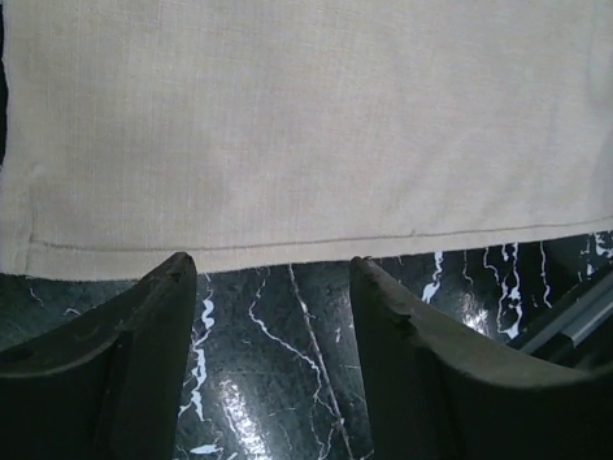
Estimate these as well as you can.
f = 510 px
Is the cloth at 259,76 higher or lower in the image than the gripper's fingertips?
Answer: Higher
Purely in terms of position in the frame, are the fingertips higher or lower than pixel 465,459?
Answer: Higher
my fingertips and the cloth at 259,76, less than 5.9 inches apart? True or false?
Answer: True
